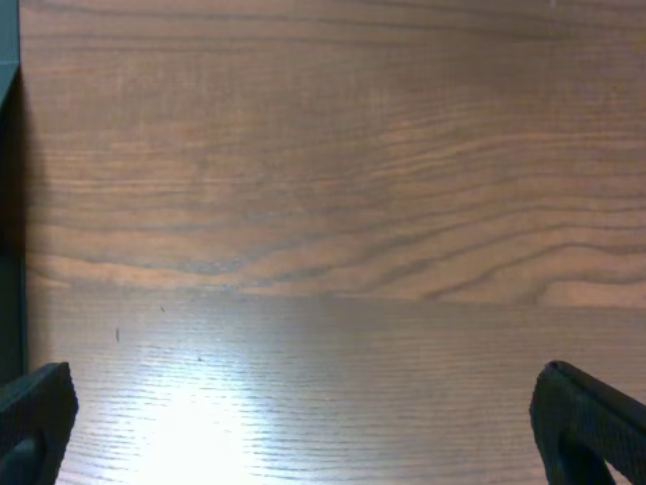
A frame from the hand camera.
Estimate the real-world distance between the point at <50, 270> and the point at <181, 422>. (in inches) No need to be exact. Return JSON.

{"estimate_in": 7}

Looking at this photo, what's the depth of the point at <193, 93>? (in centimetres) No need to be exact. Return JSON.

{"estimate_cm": 34}

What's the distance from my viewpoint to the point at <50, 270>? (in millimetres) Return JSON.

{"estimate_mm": 343}

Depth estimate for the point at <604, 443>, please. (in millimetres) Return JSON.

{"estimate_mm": 76}

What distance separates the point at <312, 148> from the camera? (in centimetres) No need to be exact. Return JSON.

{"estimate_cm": 34}

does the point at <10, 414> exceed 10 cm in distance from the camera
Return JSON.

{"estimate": false}

